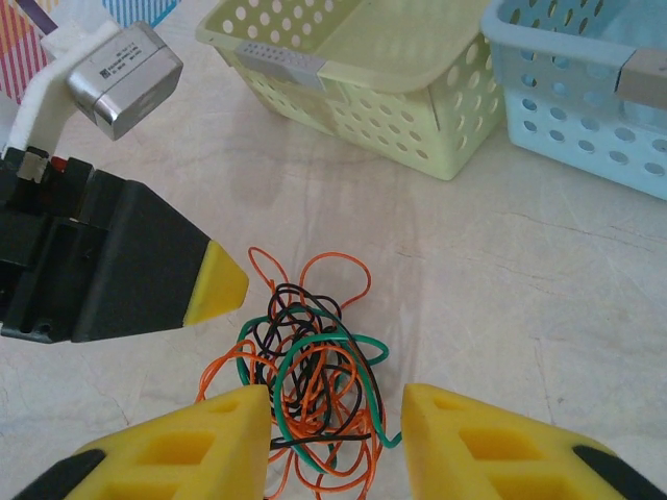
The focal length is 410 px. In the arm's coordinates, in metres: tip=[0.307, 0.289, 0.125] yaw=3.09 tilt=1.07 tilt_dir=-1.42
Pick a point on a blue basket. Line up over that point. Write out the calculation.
Blue basket: pixel (561, 51)
Spot straight below the gripper: (425, 458)
Error right in the image ≈ 0.083 m
Error up in the image ≈ 0.122 m
Image right, in the arm's axes = (cos(yaw), sin(yaw)) = (cos(3.09), sin(3.09)) = (-0.999, 0.052)
Image up, in the arm's axes = (-sin(yaw), cos(yaw)) = (-0.052, -0.999)
Move = error right × image right + error up × image up = 0.083 × (-0.999, 0.052) + 0.122 × (-0.052, -0.999) = (-0.089, -0.118) m
Goal = tip + move = (0.307, 0.289) + (-0.089, -0.118) = (0.218, 0.171) m
Length of the move = √((-0.089)² + (-0.118)²) = 0.148 m
Lined up before the move (within 0.02 m)? 0.148 ≥ 0.02, so no
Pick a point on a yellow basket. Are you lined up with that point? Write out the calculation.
Yellow basket: pixel (386, 75)
Spot straight below the gripper: (425, 458)
Error right in the image ≈ 0.017 m (measured parallel to the ground, though from here the point appears left of the landing spot)
Error up in the image ≈ 0.146 m
Image right, in the arm's axes = (cos(yaw), sin(yaw)) = (cos(3.09), sin(3.09)) = (-0.999, 0.052)
Image up, in the arm's axes = (-sin(yaw), cos(yaw)) = (-0.052, -0.999)
Move = error right × image right + error up × image up = 0.017 × (-0.999, 0.052) + 0.146 × (-0.052, -0.999) = (-0.025, -0.145) m
Goal = tip + move = (0.307, 0.289) + (-0.025, -0.145) = (0.282, 0.144) m
Length of the move = √((-0.025)² + (-0.145)²) = 0.147 m
Lined up (within 0.02 m)? 0.147 ≥ 0.02, so no
